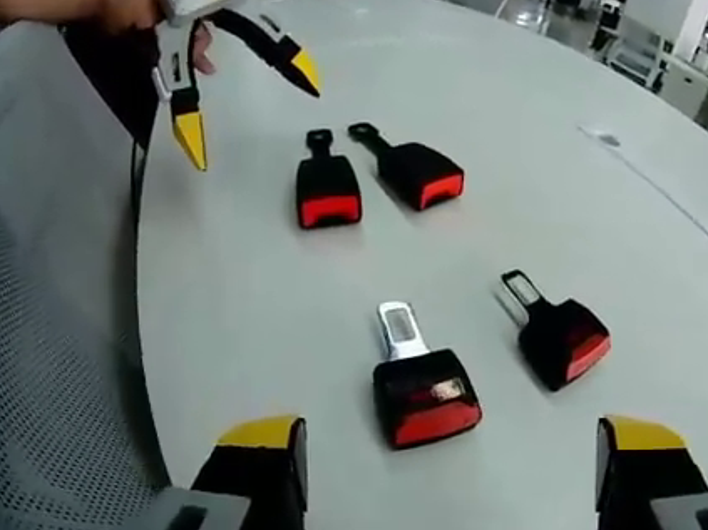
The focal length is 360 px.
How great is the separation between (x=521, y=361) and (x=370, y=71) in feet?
1.693

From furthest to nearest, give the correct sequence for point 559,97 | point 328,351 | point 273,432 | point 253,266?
point 559,97, point 253,266, point 328,351, point 273,432

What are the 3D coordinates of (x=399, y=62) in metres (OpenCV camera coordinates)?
(0.063, -0.366, 0.563)

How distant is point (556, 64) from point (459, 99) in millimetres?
474

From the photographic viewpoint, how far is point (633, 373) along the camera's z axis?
0.188 meters

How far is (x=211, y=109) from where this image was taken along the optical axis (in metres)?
0.453

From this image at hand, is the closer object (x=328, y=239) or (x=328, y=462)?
(x=328, y=462)

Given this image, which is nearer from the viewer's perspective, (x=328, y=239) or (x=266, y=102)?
(x=328, y=239)

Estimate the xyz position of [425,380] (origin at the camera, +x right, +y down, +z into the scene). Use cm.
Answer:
(3.6, 6.1, 17.6)

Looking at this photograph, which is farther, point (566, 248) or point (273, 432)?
point (566, 248)

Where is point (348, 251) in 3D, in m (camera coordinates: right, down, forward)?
(-0.004, -0.010, 0.270)

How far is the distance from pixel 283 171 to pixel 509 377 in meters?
0.276

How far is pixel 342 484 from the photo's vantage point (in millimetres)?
160

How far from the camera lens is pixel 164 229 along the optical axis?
290 millimetres

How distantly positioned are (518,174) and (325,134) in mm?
218

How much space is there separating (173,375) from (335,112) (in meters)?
0.360

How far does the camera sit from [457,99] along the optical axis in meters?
0.469

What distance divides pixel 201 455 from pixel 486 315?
206 mm

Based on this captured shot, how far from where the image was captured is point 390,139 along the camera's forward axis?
0.383 meters

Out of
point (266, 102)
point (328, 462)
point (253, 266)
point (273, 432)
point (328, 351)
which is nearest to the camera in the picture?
point (273, 432)

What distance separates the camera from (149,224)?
296mm

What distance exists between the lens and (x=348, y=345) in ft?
0.711

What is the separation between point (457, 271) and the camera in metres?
0.255
